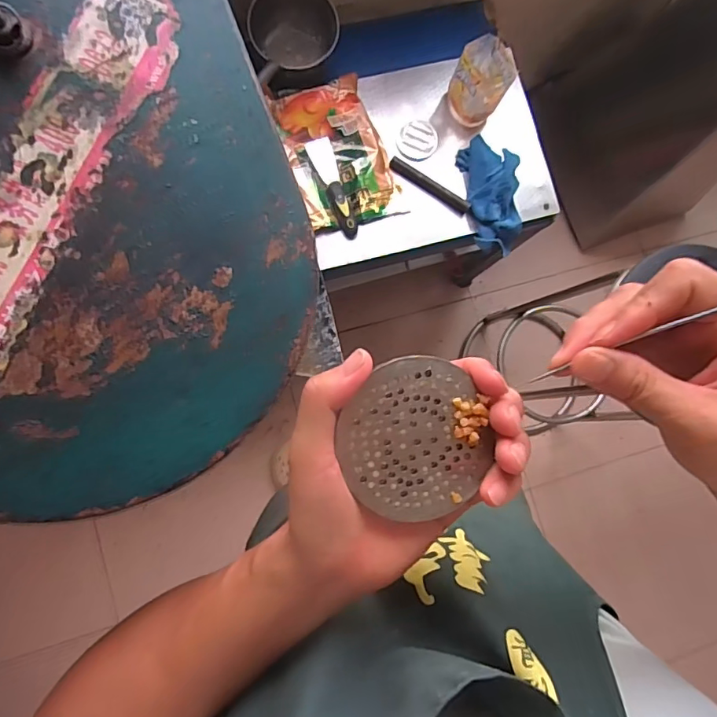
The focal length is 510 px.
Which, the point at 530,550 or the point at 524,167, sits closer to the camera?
the point at 530,550

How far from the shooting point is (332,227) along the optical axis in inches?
38.85

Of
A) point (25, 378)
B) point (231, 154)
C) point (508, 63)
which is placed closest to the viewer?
point (25, 378)

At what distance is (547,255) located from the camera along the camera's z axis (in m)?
1.499

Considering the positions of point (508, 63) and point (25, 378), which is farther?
point (508, 63)

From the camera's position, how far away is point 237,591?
0.286m

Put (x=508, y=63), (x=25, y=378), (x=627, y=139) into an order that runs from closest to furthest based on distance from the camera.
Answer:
(x=25, y=378)
(x=508, y=63)
(x=627, y=139)

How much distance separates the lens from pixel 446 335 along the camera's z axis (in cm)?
156.9

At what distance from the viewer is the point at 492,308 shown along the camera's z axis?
153.7 centimetres

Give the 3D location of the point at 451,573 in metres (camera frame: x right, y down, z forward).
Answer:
(0.059, 0.135, 0.319)

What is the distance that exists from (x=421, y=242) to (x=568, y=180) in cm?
84.9

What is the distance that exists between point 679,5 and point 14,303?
4.872 feet

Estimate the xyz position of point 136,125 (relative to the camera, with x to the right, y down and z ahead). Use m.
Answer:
(-0.136, -0.142, 0.310)

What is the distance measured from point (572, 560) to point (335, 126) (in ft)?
4.607

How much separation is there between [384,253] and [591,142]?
898mm

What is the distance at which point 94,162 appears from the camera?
0.996ft

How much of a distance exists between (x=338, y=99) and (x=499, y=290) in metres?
0.770

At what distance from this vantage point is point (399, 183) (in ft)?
3.293

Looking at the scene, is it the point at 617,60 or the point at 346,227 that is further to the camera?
the point at 617,60

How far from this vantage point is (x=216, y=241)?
31.3 centimetres

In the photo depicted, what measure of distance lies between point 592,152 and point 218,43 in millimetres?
1458

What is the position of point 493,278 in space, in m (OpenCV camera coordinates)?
(0.404, -0.239, 1.519)

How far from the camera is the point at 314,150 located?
0.984 metres
